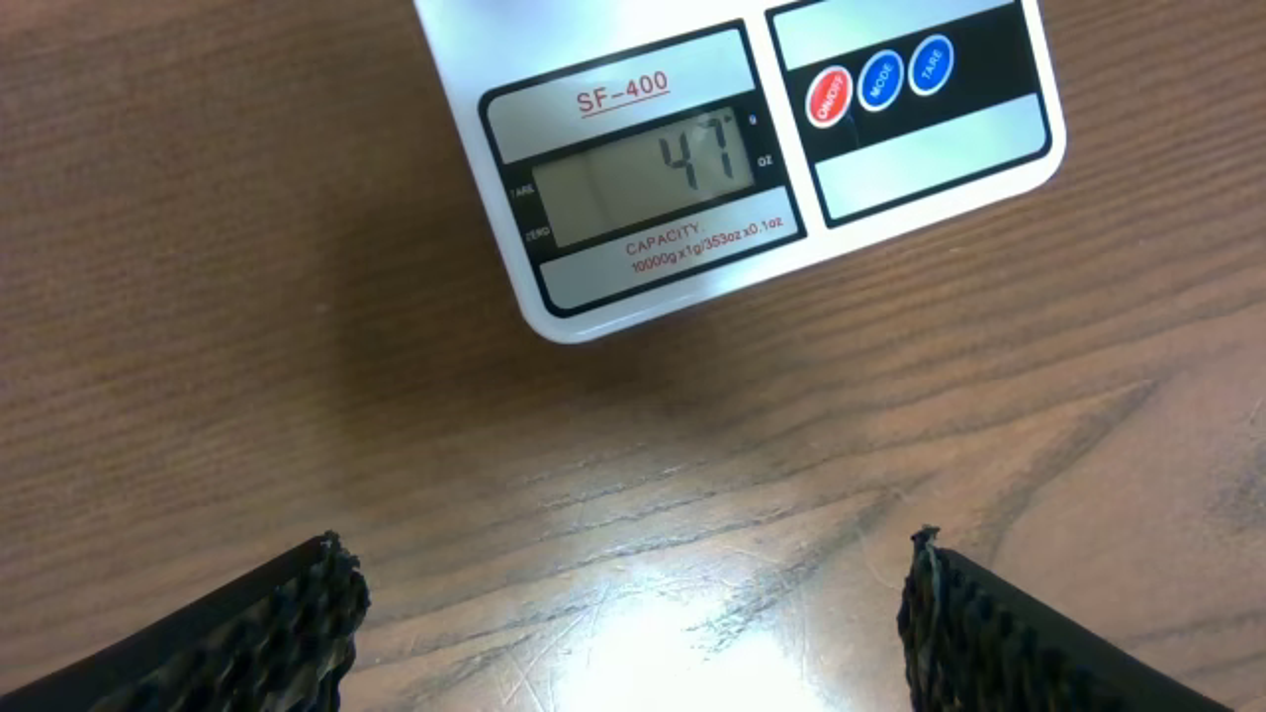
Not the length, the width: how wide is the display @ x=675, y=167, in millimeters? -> About 19mm across.
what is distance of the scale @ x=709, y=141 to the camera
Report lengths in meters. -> Approximately 0.154m.
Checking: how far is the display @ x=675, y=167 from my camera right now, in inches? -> Maybe 6.1in.
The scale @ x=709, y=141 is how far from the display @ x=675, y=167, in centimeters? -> Looks like 1.0cm.
